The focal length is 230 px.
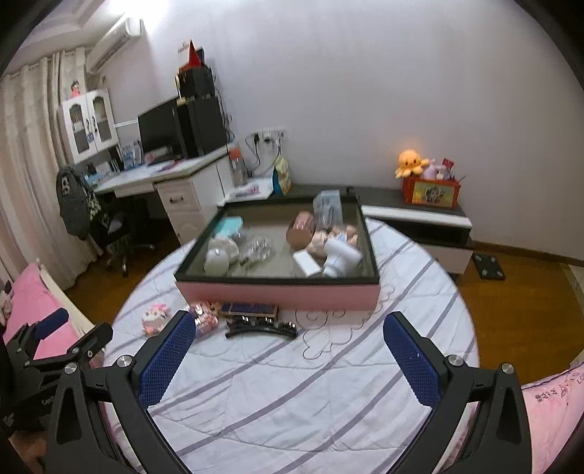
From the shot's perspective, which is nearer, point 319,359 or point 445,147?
point 319,359

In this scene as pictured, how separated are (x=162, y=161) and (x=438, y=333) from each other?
182.1cm

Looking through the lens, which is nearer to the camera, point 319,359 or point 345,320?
point 319,359

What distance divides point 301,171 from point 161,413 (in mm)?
1470

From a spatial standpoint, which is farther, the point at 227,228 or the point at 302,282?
the point at 227,228

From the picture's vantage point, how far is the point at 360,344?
24.0 centimetres

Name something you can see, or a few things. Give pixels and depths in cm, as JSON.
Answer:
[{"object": "low cabinet", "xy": [412, 218], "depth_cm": 100.8}]

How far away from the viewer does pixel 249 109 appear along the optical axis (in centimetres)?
125.8

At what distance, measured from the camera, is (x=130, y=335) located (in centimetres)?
27.2

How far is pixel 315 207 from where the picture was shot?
1.383 ft

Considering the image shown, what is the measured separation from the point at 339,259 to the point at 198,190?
3.532 feet

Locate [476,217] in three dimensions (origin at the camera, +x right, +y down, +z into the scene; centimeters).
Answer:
(134.5, -23.2, 117.1)

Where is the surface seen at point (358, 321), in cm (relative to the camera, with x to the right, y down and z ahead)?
(9.0, 9.1, 26.8)

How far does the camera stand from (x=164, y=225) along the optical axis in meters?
2.163

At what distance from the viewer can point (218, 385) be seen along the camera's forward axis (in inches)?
8.53

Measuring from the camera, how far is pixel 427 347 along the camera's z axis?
7.2 centimetres

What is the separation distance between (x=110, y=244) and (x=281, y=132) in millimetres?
1617

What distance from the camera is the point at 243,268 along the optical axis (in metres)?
0.375
